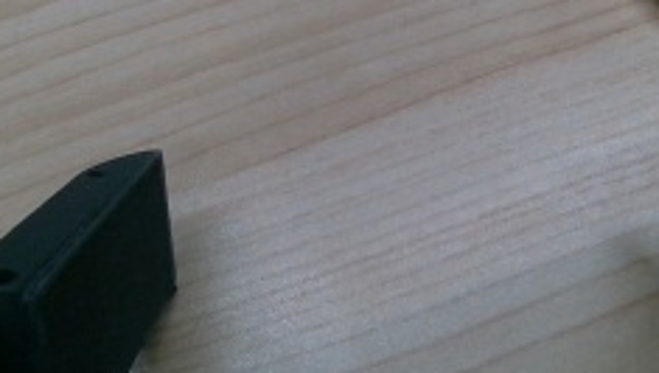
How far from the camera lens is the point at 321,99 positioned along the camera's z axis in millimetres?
117

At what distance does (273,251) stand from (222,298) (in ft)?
0.037

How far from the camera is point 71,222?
0.070 m

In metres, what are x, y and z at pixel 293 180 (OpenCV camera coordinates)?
(-0.006, -0.001, 0.110)

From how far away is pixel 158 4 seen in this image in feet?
0.421

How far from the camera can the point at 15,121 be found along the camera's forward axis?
118 mm

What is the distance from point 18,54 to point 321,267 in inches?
3.03

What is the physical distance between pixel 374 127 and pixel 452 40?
26 millimetres

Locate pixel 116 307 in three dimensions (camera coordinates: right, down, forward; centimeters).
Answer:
(-2.6, 1.4, 7.5)

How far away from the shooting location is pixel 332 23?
4.90 inches

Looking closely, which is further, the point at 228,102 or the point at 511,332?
the point at 228,102

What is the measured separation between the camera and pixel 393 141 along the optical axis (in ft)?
0.369

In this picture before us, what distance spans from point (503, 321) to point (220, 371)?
0.046 metres

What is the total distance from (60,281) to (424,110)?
7.2 cm

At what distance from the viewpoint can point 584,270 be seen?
0.101m

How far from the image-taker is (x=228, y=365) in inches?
3.85

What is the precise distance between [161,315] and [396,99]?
0.057 metres

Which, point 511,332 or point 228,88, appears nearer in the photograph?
point 511,332

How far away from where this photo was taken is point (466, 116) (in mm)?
114

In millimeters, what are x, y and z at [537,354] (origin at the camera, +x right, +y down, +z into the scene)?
(33, 26, 96)

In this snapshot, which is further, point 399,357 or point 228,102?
point 228,102
